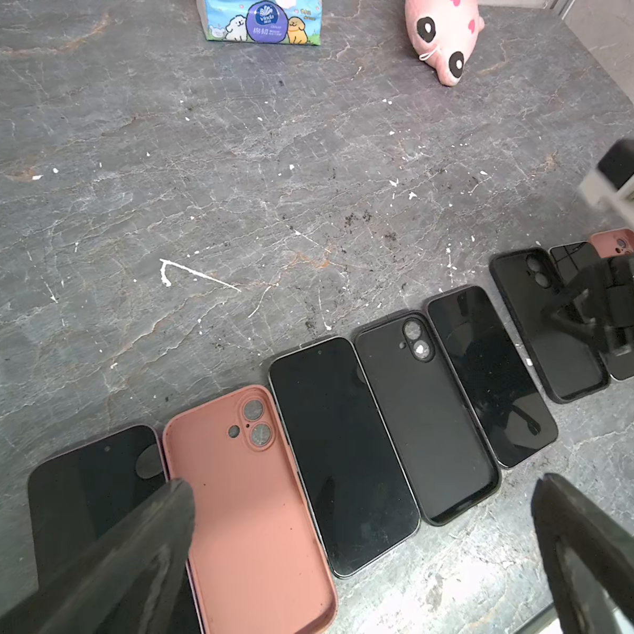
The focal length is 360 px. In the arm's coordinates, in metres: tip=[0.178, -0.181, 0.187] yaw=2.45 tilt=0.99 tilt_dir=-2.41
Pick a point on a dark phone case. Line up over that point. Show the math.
Dark phone case: at (572, 373)
Where the gripper would land: (304, 510)
Offset right in the picture ≈ 0.250 m
Offset up in the picture ≈ 0.109 m
Picture right, in the arm's axes = (cos(yaw), sin(yaw)) = (cos(2.45), sin(2.45)) = (-0.770, 0.638)
Picture up, in the arm's axes = (-sin(yaw), cos(yaw)) = (-0.638, -0.770)
Move = offset right × picture right + offset up × picture up = 0.250 × (-0.770, 0.638) + 0.109 × (-0.638, -0.770) = (-0.262, 0.076) m
New position = tip + move = (0.178, -0.181) + (-0.262, 0.076) = (-0.084, -0.105) m
Length of the move = √((-0.262)² + 0.076²) = 0.273 m
Lined up before the move (within 0.02 m)? 0.273 ≥ 0.02, so no
